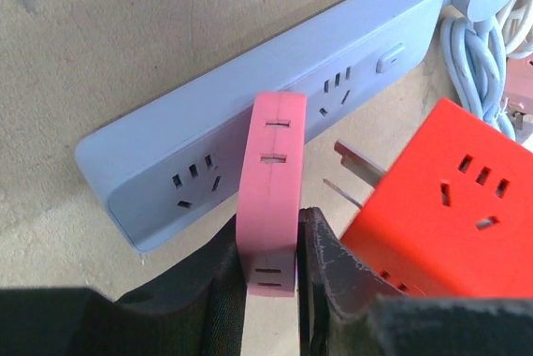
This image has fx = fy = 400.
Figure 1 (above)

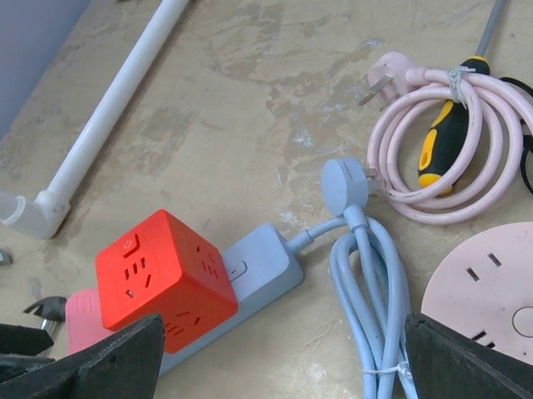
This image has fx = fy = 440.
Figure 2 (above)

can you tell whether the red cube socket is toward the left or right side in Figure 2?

left

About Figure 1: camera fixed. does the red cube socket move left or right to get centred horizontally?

left

